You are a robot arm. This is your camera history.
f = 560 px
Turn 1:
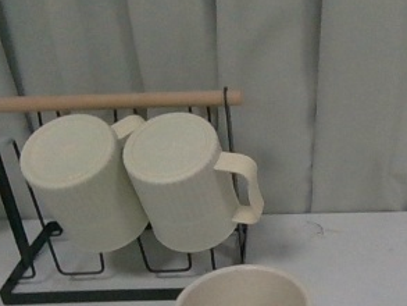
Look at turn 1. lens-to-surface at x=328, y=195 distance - 0.599m.
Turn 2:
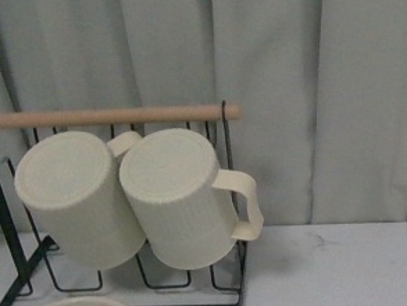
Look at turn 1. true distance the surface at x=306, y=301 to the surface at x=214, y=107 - 0.201m.
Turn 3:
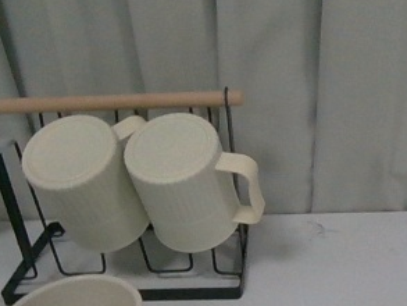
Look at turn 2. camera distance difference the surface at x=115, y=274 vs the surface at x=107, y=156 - 0.110m.
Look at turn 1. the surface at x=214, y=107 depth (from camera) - 0.491m.
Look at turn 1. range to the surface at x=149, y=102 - 0.489m.
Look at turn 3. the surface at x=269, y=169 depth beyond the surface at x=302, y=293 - 0.093m.
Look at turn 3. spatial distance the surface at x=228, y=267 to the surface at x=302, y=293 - 0.077m.
